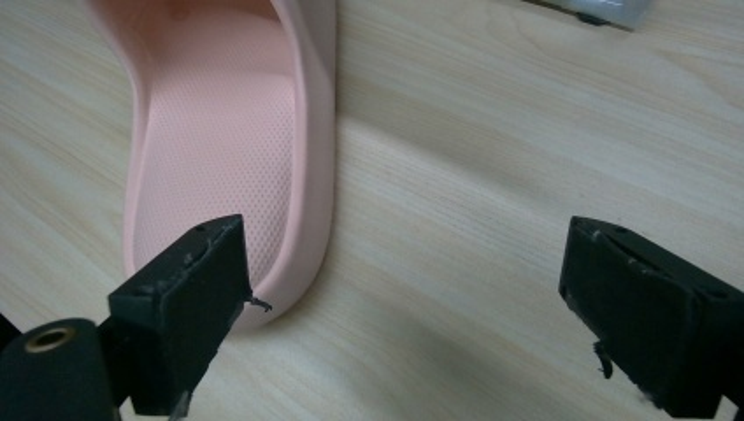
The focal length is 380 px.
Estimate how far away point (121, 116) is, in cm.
21.4
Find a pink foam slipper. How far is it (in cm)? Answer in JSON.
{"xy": [228, 60], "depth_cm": 18.3}
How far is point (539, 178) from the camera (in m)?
0.164
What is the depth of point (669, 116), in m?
0.165
